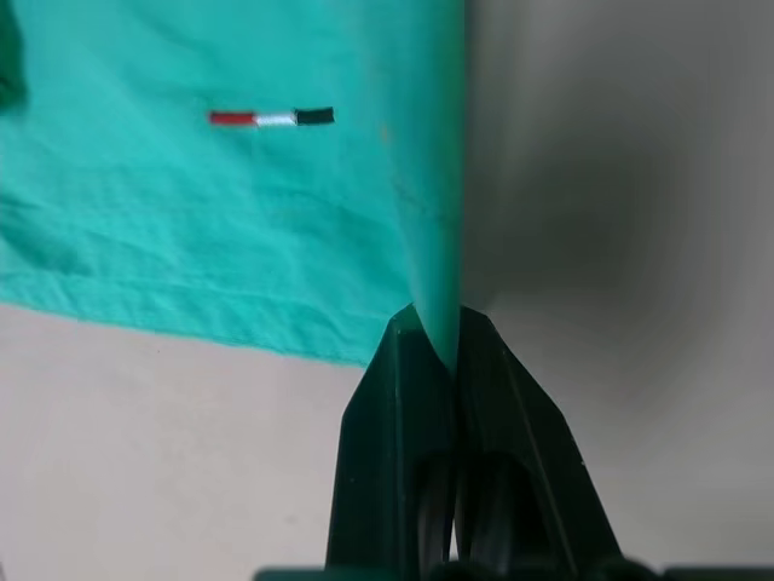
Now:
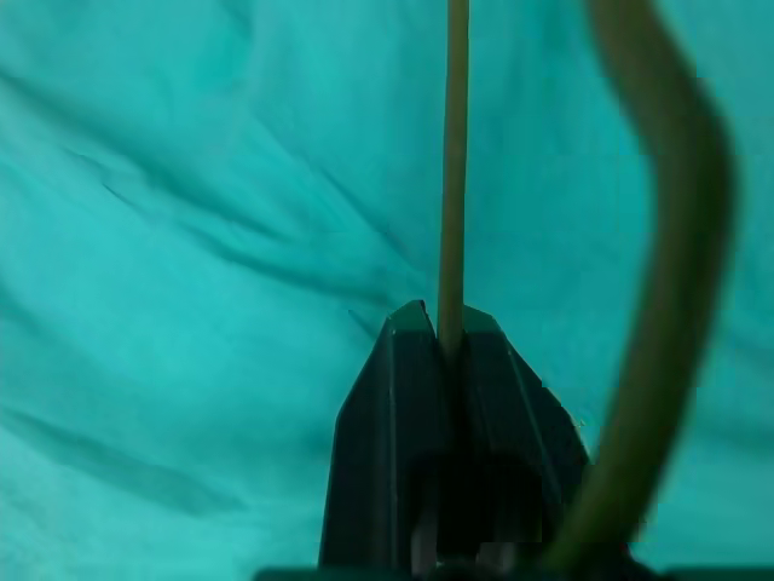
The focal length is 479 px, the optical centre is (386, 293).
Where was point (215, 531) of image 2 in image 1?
out of view
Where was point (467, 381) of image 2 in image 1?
on the gripper
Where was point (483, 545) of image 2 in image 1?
on the gripper
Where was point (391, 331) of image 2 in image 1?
on the gripper
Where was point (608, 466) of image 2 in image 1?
on the gripper
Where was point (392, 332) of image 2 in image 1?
on the gripper
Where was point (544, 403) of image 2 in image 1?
on the gripper
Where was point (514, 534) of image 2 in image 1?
on the gripper
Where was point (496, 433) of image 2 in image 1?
on the gripper
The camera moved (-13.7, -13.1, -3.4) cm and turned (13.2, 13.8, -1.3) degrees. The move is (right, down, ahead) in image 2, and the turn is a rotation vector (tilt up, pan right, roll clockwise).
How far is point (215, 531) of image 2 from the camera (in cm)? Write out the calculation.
Same point in image 1: out of view, so can't triangulate
Estimated depth ~ 17.1 cm
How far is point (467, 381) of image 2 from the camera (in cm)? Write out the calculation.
Same point in image 1: it moves with the camera, so can't triangulate
Estimated depth ~ 7.0 cm
